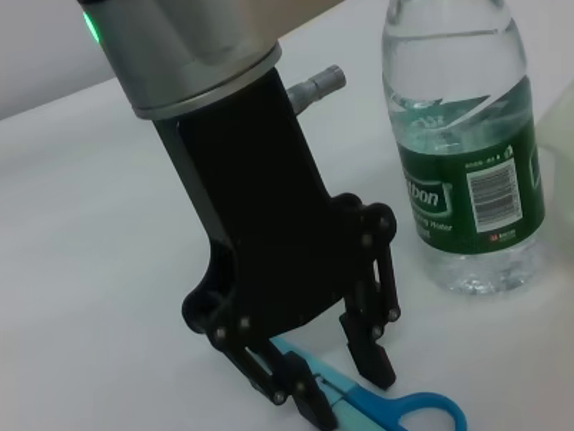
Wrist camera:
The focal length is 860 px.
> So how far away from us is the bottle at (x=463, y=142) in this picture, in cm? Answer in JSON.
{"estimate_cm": 35.8}
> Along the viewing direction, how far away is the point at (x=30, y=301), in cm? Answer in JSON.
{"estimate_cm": 50.1}
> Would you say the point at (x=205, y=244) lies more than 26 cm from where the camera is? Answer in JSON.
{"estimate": true}
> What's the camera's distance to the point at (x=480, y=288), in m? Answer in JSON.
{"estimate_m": 0.401}
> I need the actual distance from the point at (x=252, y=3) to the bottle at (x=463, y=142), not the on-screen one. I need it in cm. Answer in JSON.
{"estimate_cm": 14.2}
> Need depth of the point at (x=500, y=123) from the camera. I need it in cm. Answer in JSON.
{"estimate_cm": 35.6}
